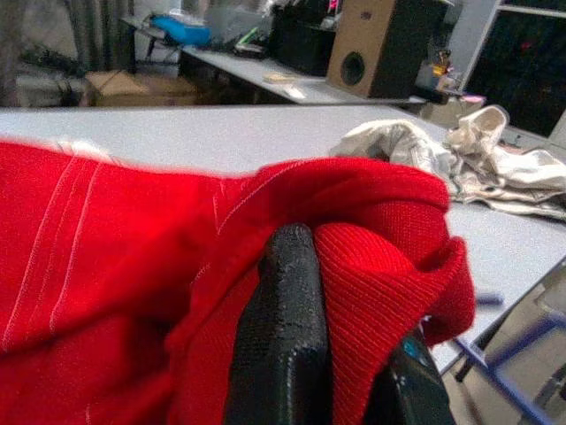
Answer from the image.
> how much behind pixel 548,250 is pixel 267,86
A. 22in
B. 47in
A
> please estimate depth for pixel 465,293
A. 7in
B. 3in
B
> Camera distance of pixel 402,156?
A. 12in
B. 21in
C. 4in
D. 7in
B
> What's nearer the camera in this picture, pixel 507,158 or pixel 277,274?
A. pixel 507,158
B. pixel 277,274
B
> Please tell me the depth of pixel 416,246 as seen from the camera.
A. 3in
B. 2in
A
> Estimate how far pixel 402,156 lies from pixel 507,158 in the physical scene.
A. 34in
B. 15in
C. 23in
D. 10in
D
